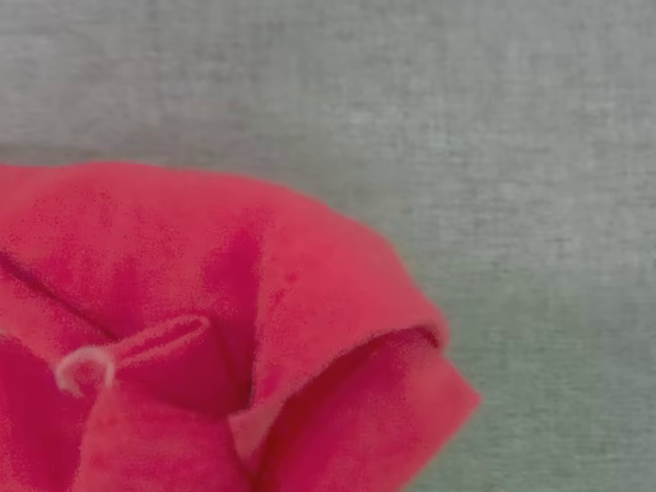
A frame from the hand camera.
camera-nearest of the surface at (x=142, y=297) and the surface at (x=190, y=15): surface at (x=142, y=297)
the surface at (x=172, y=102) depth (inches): 5.7
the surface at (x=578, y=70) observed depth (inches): 6.1
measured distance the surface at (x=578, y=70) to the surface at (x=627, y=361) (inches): 2.6
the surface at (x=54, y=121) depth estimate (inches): 5.6
